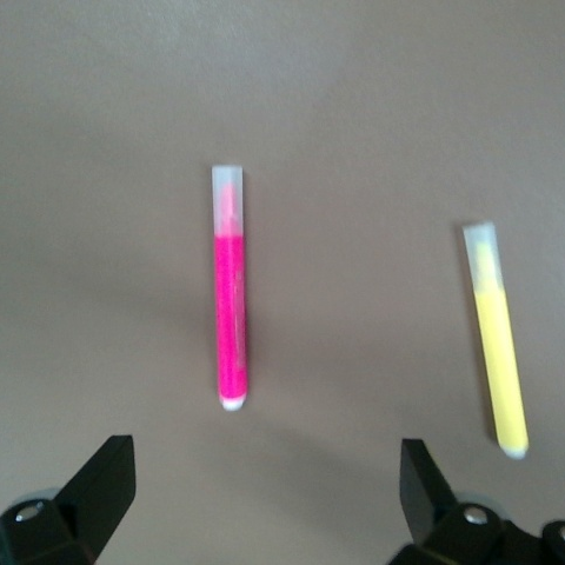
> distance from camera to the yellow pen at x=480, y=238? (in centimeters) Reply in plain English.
I'd say 23.5 cm.
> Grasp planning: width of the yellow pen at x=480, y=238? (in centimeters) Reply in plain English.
About 1.5 cm, judging by the image.
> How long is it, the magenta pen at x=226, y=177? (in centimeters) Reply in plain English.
Best guess, 13.4 cm.
